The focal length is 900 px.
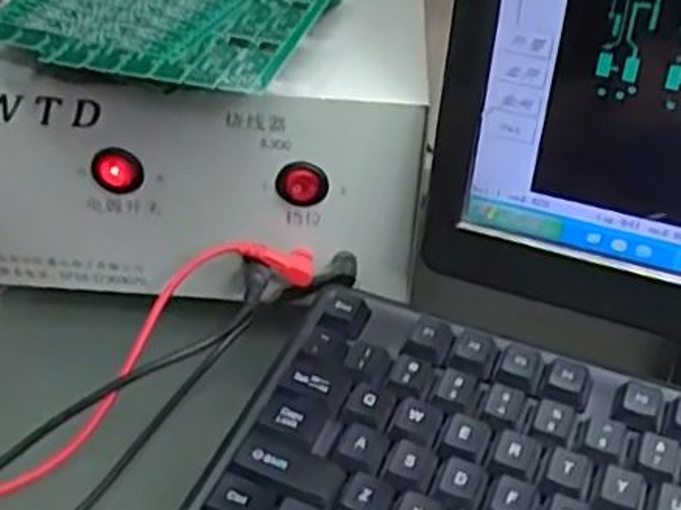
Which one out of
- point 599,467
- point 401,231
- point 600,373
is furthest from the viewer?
point 401,231

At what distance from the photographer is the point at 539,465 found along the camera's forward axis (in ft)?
1.058

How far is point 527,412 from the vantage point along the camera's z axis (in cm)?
34.0

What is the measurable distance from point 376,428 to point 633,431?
0.310ft

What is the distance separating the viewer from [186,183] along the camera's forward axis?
392mm

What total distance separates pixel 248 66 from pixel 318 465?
0.148m

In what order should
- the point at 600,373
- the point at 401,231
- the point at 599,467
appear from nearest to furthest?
the point at 599,467, the point at 600,373, the point at 401,231

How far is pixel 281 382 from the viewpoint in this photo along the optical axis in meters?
0.355

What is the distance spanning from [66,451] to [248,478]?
89mm

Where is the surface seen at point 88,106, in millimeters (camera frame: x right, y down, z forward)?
(-104, -61, 369)

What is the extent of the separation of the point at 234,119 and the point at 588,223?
14.7 centimetres

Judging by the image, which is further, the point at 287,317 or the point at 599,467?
the point at 287,317

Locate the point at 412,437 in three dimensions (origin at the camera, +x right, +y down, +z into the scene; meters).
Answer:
(0.026, 0.067, 0.332)

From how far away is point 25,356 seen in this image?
0.438 meters

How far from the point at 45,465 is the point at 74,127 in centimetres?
13.7

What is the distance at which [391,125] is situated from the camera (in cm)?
36.6

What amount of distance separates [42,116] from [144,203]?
56 mm

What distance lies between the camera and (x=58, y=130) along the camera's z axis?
375mm

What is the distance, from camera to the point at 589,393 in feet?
1.136

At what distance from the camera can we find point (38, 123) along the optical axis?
374mm

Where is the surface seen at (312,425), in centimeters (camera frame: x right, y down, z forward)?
(-1.1, 6.4, 33.7)

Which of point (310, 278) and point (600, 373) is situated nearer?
point (600, 373)
